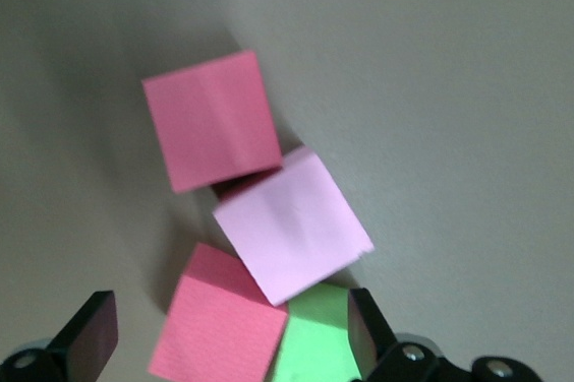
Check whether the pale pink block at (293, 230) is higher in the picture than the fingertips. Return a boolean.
True
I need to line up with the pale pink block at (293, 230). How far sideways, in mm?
Right: 29 millimeters
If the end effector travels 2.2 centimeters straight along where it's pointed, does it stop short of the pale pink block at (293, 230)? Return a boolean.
True
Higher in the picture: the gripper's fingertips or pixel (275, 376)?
The gripper's fingertips
